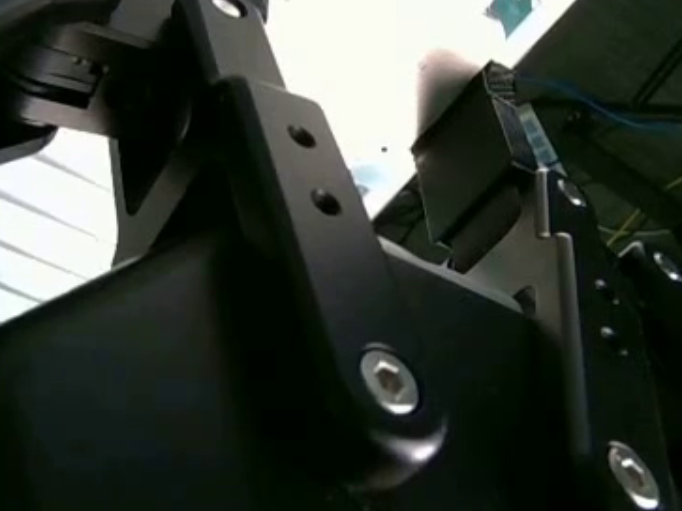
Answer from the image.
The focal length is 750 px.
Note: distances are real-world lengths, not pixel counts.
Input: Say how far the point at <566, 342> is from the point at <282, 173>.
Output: Roughly 0.04 m.
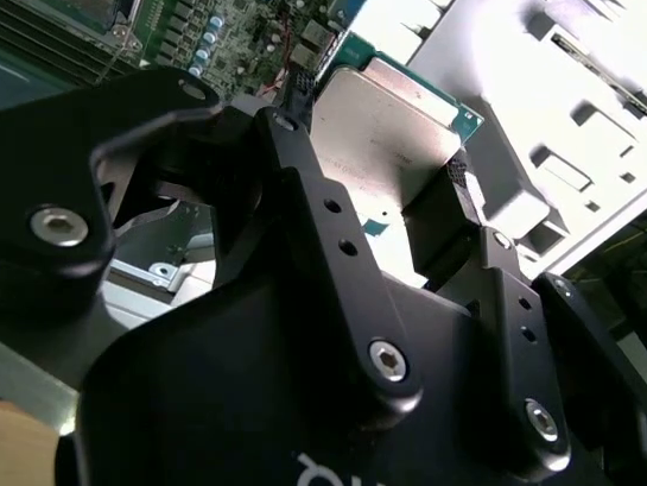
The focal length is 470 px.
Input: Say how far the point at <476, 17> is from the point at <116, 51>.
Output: Roughly 0.26 m.
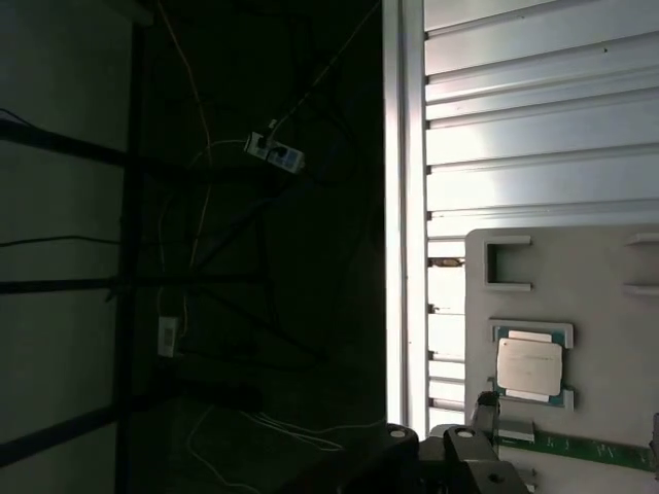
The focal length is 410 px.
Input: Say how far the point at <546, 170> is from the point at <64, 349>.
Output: Roughly 1.52 m.
